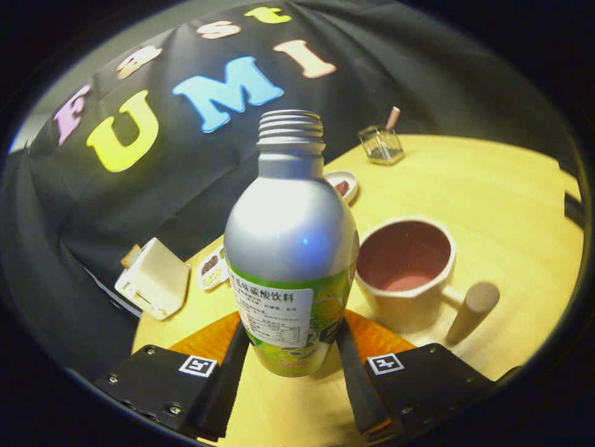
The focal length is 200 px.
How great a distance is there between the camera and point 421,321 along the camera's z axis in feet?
0.410

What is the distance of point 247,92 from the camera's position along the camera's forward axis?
569 millimetres

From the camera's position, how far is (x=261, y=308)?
8.2 cm

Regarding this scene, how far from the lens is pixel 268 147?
0.077 meters

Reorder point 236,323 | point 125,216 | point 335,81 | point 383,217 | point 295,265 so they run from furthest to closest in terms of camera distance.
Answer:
point 335,81, point 125,216, point 383,217, point 236,323, point 295,265

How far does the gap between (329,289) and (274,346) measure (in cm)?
5.7

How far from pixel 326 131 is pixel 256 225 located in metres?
0.768

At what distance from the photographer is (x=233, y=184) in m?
0.658

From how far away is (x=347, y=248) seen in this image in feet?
0.266

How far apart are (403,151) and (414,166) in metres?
0.124

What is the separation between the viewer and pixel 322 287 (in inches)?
3.05

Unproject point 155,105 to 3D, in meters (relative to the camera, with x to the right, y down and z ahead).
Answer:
(-0.502, -0.493, 0.464)

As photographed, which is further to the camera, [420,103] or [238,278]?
[420,103]

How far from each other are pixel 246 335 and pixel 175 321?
0.359 meters

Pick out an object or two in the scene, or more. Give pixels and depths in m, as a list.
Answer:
- bottle [290, 248]: 0.071 m

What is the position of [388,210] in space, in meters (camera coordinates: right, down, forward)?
(0.155, -0.027, 0.320)

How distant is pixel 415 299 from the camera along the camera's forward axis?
10.4 cm

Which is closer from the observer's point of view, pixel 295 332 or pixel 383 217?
pixel 295 332
